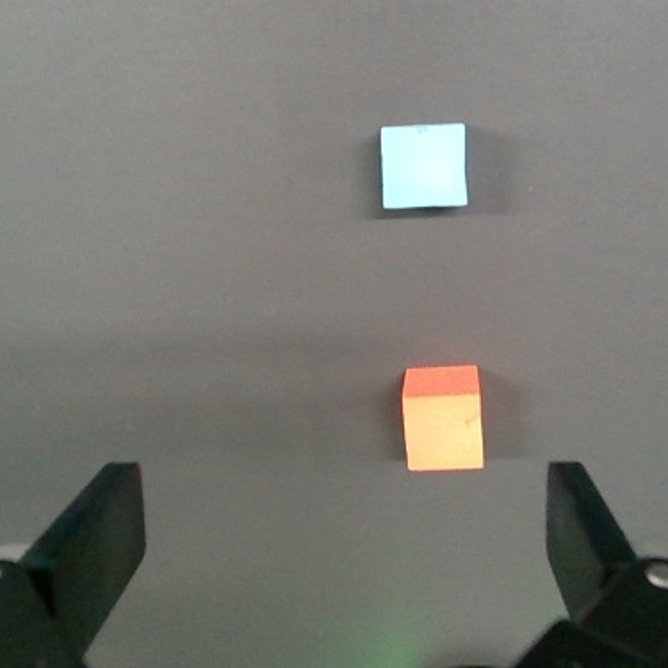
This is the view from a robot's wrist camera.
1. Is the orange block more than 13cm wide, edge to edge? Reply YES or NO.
NO
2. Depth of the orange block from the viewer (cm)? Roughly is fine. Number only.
54
